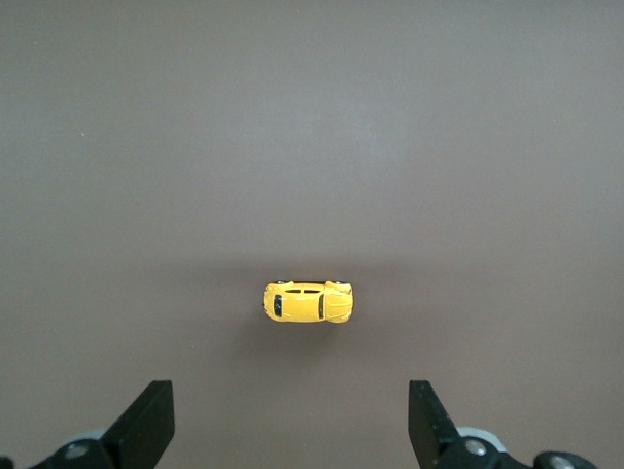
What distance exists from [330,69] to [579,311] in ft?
1.383

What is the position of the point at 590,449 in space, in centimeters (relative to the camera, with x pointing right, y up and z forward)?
(35.9, -27.7, 50.3)

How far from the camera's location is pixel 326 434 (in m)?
0.507

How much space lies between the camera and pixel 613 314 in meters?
0.484

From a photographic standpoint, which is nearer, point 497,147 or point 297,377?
point 497,147

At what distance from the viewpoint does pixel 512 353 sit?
49.1cm

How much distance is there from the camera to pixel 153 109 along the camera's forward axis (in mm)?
467

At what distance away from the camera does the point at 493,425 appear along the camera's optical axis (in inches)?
19.74

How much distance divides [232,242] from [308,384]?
0.202 meters

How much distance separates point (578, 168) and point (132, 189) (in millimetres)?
531

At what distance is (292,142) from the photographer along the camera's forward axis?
469 millimetres

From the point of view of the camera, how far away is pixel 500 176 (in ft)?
1.536

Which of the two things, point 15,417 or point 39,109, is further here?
point 15,417

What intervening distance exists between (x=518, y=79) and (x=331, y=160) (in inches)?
9.25

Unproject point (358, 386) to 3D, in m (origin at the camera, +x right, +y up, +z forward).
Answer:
(0.059, -0.191, 0.499)

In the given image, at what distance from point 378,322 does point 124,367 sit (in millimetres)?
325

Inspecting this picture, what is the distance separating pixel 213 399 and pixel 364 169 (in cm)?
34.3

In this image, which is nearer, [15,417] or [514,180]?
[514,180]

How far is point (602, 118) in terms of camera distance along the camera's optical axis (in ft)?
1.504

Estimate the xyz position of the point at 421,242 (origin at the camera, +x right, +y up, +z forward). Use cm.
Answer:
(13.2, -1.0, 47.9)

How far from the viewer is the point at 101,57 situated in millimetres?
462
